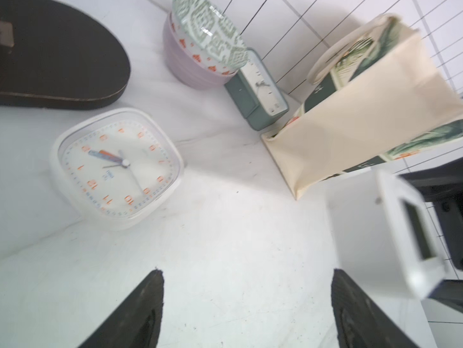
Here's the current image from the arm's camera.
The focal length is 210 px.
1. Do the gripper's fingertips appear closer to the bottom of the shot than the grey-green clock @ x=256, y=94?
yes
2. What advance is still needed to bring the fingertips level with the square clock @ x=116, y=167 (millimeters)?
102
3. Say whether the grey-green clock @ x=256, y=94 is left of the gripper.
no
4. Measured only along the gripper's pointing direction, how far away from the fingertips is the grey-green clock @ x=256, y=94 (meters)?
0.325
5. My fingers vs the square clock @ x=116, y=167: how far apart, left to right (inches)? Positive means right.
-4.4
